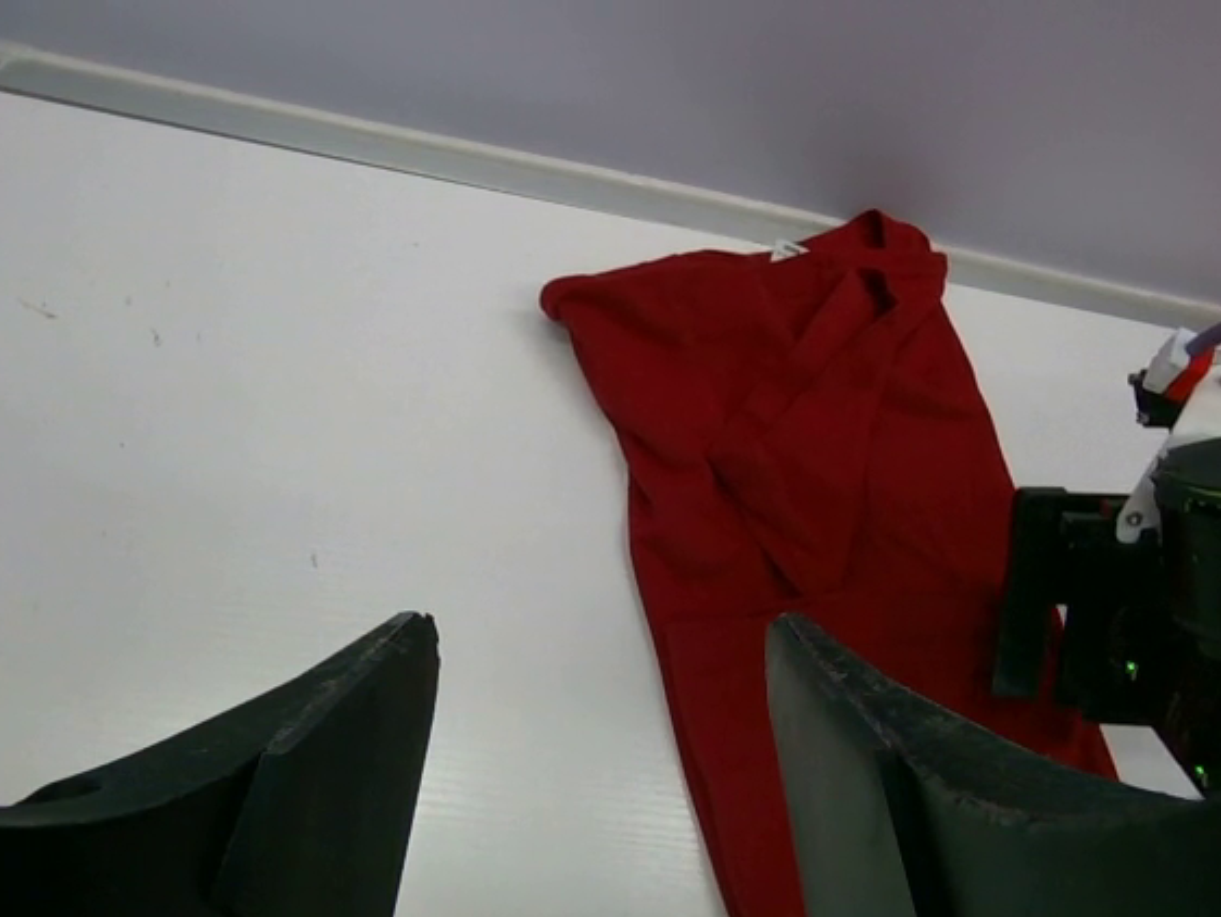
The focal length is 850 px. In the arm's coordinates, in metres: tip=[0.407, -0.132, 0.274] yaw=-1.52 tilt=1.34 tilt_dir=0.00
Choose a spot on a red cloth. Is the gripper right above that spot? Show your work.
Red cloth: at (796, 411)
Going straight down, the gripper lands at: (495, 812)
Gap right in the image ≈ 0.148 m
Gap up in the image ≈ 0.210 m
Image right, in the arm's axes = (cos(yaw), sin(yaw)) = (cos(-1.52), sin(-1.52)) = (0.051, -0.999)
Image up, in the arm's axes = (-sin(yaw), cos(yaw)) = (0.999, 0.051)
Move = gap right × image right + gap up × image up = 0.148 × (0.051, -0.999) + 0.210 × (0.999, 0.051) = (0.217, -0.137) m
New position = tip + move = (0.407, -0.132) + (0.217, -0.137) = (0.624, -0.269) m
Length of the move = √(0.217² + (-0.137)²) = 0.257 m
Lined up (within 0.02 m)? 0.257 ≥ 0.02, so no
